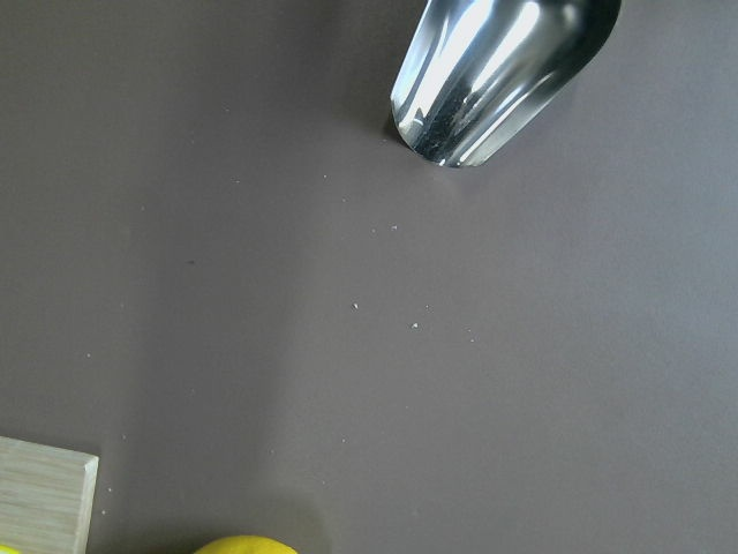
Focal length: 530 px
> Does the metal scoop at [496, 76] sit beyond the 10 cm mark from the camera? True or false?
True.
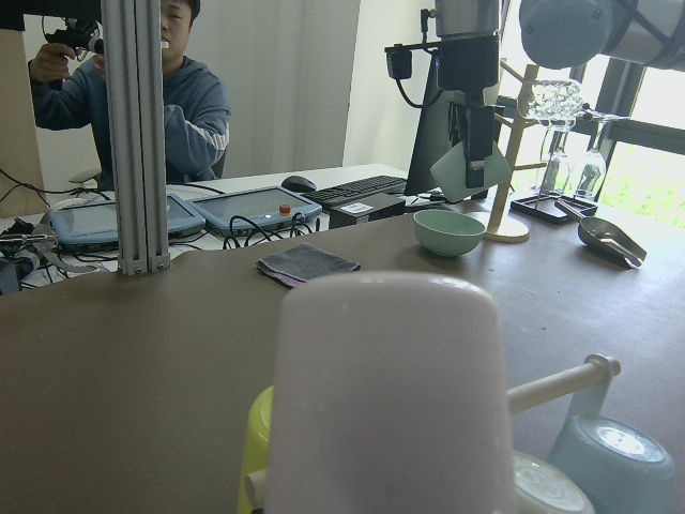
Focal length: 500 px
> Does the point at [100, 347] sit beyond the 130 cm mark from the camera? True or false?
False.
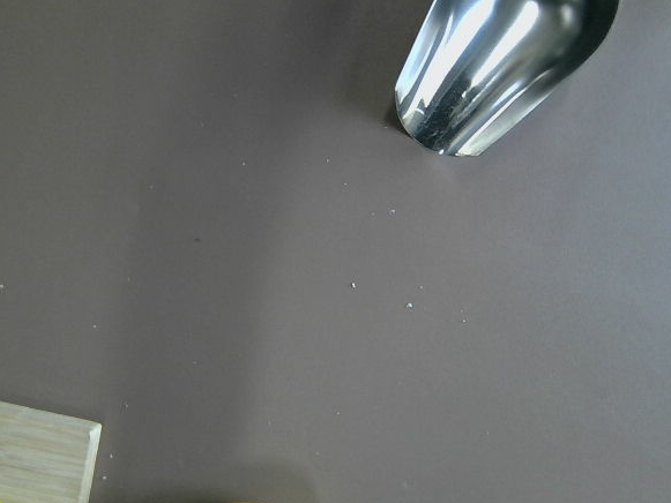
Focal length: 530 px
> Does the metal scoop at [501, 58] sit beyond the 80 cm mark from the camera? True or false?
False.
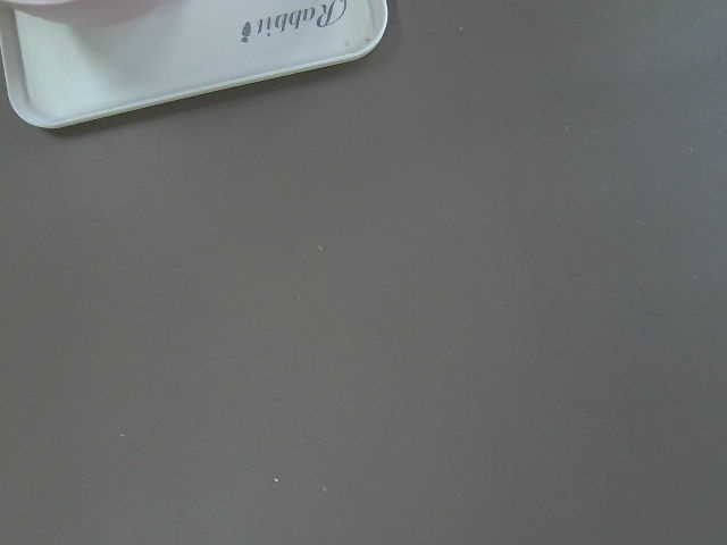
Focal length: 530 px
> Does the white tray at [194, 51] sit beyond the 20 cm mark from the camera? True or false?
True.
